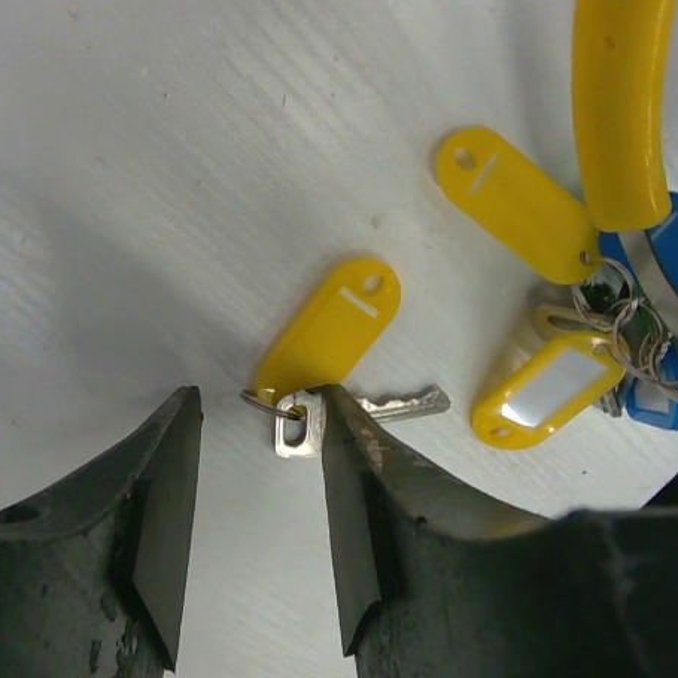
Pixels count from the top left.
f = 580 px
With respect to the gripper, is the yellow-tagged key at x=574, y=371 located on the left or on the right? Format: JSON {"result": "right"}
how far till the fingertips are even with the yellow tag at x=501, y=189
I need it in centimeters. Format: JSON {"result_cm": 3}
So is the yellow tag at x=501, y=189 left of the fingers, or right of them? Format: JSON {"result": "right"}
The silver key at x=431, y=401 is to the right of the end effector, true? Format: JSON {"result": true}
